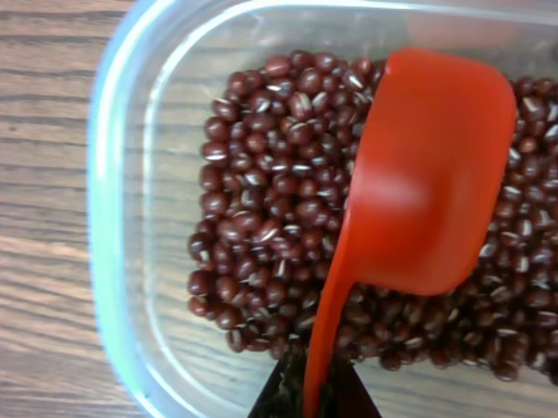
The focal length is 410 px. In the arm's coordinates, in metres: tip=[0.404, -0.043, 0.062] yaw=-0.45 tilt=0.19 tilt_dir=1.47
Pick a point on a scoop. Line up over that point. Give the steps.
Scoop: at (443, 113)
Where the gripper would land: (335, 268)
Gap right in the image ≈ 0.028 m
Gap up in the image ≈ 0.060 m
Image right, in the arm's axes = (cos(yaw), sin(yaw)) = (cos(-0.45), sin(-0.45)) = (0.900, -0.435)
Image up, in the arm's axes = (-sin(yaw), cos(yaw)) = (0.435, 0.900)
Move = gap right × image right + gap up × image up = 0.028 × (0.900, -0.435) + 0.060 × (0.435, 0.900) = (0.051, 0.042) m
Goal = tip + move = (0.404, -0.043) + (0.051, 0.042) = (0.455, -0.001) m
Distance to move = √(0.051² + 0.042²) = 0.066 m
Lined up before moving (within 0.02 m)? 0.066 ≥ 0.02, so no
